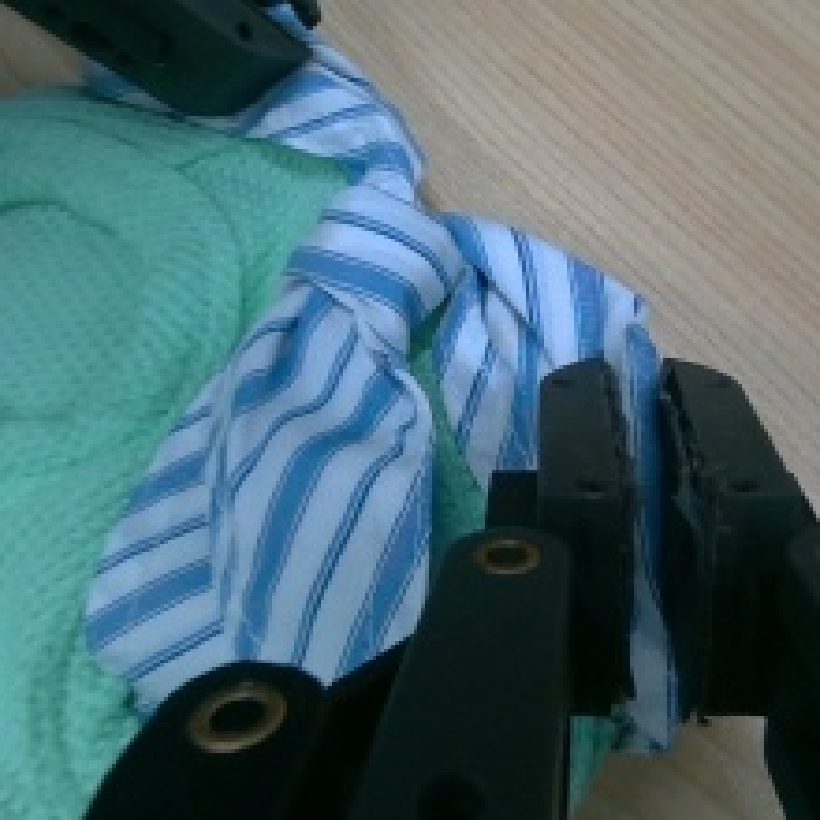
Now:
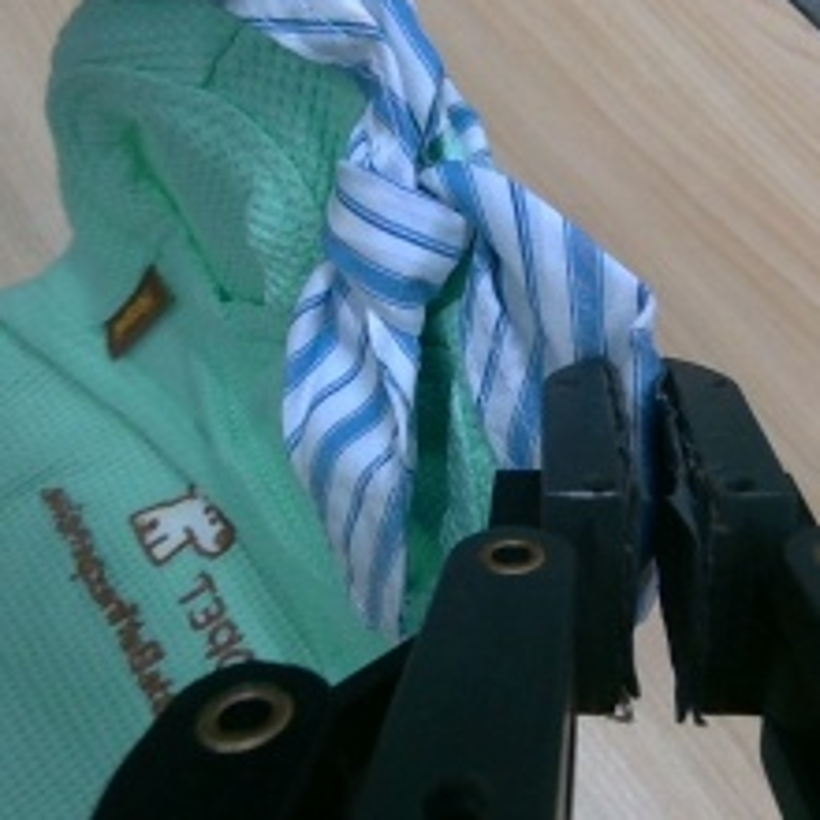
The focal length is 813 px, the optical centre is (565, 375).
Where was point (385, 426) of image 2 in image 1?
moved
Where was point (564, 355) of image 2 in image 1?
moved
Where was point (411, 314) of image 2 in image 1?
moved
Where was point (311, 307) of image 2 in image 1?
moved
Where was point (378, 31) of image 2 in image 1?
moved
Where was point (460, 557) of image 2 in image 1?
on the gripper
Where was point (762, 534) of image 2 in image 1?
on the gripper
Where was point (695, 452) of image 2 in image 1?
on the gripper
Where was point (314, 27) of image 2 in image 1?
moved
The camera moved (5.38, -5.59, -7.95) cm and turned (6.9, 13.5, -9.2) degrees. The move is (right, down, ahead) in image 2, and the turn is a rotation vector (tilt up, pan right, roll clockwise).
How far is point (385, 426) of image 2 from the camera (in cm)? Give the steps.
Same point in image 1: it moved, so can't triangulate
Estimated depth ≈ 9.8 cm
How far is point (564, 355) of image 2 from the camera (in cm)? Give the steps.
Same point in image 1: it moved, so can't triangulate
Estimated depth ≈ 9.3 cm
